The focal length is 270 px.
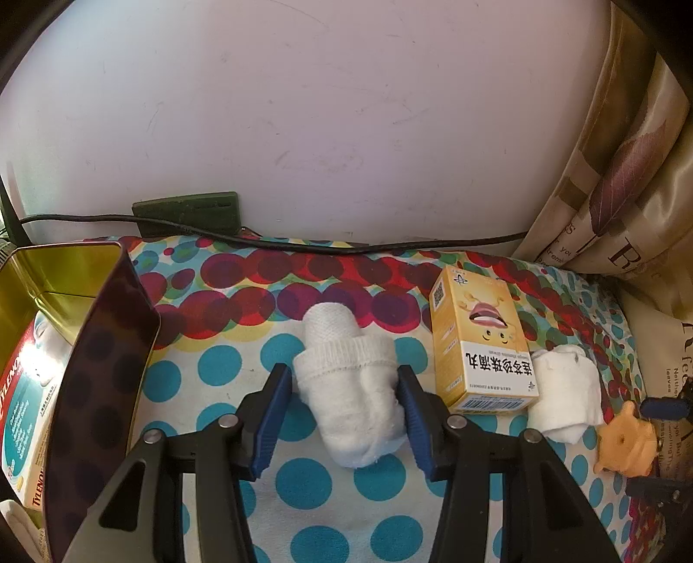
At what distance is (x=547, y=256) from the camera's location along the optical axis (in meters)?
0.23

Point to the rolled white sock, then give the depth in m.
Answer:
(346, 389), 0.091 m

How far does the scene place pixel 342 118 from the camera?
14.6 centimetres

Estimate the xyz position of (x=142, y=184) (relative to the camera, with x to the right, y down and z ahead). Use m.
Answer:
(-0.160, -0.092, 0.154)

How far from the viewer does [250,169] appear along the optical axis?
0.546 ft

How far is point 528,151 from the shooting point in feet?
0.52

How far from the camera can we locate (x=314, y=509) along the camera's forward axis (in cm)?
8.6

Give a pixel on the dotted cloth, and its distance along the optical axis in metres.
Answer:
[216, 364], 0.122 metres

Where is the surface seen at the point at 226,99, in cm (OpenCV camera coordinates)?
(-7.4, -12.9, 12.4)

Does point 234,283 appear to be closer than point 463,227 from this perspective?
Yes

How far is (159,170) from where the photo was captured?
0.15 metres

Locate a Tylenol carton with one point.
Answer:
[21, 411]

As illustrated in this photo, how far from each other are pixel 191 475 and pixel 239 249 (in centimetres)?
14.8

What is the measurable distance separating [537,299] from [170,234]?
324 mm

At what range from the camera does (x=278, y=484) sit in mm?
91

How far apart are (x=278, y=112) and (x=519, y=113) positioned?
0.596 ft

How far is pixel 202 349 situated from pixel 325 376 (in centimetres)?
7.4

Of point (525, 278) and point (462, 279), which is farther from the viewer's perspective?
point (525, 278)

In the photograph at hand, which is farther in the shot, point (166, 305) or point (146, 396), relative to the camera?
point (166, 305)

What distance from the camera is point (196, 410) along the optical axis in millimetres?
104
